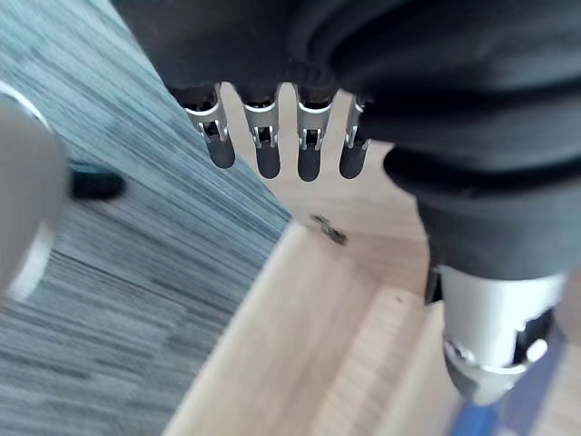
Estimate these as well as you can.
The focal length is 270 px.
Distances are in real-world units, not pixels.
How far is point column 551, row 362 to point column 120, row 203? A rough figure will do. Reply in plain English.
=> Somewhere around 81 cm.
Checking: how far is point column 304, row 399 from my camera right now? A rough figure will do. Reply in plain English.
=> About 72 cm from the camera.
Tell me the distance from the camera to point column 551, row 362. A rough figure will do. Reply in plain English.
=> Depth: 44 cm.
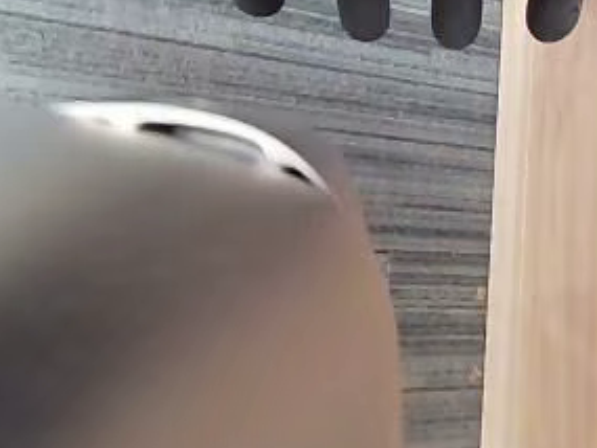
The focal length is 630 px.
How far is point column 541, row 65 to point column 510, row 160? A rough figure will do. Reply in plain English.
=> Somewhere around 11 cm.
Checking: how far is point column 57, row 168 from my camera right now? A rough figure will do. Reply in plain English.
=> About 14 cm from the camera.
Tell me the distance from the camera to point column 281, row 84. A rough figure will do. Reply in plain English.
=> Depth: 63 cm.
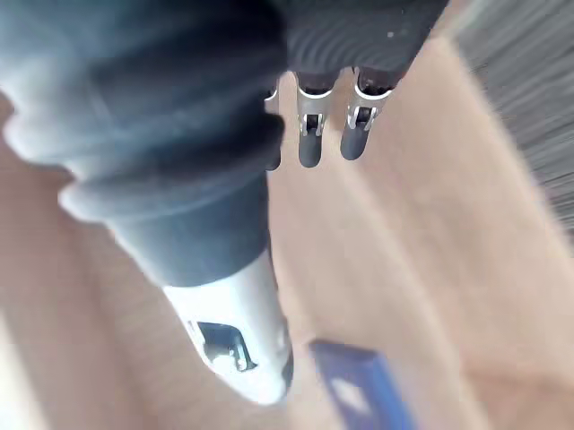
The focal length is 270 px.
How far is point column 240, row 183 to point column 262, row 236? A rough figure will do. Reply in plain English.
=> Somewhere around 2 cm.
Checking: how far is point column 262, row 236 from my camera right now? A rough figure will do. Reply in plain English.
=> About 8 cm from the camera.
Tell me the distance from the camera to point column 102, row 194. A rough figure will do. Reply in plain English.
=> Depth: 6 cm.
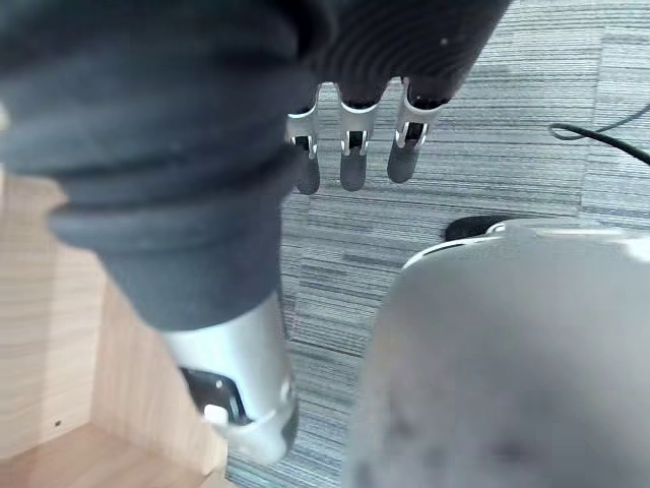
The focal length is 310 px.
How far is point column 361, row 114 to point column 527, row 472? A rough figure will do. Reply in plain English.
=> Somewhere around 14 cm.
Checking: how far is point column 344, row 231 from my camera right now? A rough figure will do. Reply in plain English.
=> About 63 cm from the camera.
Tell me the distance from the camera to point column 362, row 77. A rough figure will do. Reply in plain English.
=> Depth: 7 cm.
